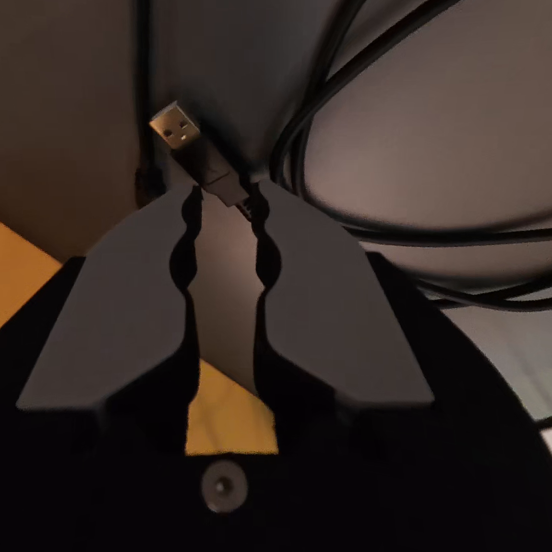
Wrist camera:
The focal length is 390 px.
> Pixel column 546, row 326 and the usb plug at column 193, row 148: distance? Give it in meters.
The distance is about 0.202 meters.
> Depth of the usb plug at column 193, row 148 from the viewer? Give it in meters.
Around 0.125 meters.
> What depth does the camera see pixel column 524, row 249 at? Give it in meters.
0.183 meters from the camera.
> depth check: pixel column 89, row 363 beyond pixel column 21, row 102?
no
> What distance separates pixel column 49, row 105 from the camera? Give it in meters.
I'd say 0.116 meters.
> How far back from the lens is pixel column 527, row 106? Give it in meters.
0.133 meters or so.
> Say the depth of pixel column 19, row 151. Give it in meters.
Pixel column 19, row 151 sits about 0.127 meters away.
